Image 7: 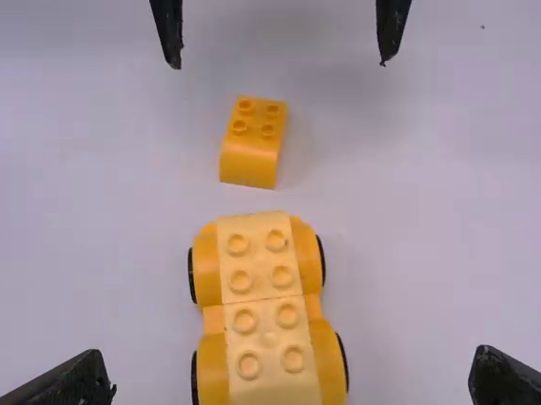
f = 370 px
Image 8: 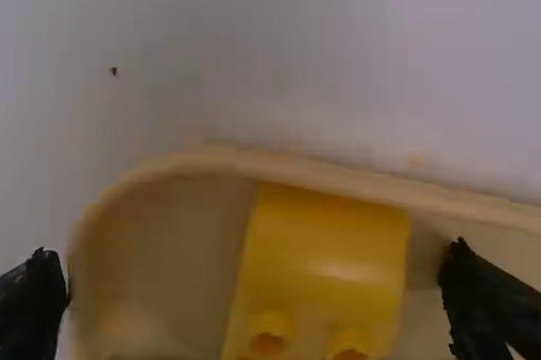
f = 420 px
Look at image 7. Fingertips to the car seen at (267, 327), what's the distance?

4.7 cm.

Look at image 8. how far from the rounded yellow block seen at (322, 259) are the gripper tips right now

Distance is 2.3 cm.

